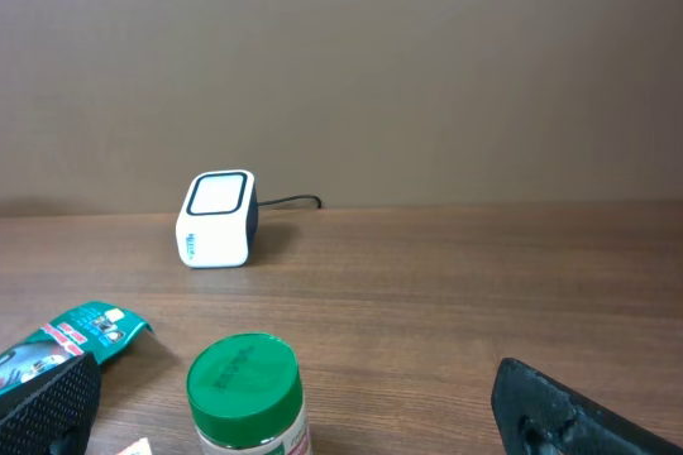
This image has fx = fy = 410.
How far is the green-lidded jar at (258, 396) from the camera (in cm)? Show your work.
Physical size ≈ 6.0 cm
Edge pixels: (191, 407), (302, 390)
Apparent size = √((302 - 191)² + (407 - 390)²) = 112 px
Distance = focal length · physical size / apparent size = 410 · 6.0 / 112 = 22.0 cm
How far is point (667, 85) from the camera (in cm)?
47.9
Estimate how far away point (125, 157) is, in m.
0.674
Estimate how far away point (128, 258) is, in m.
0.567
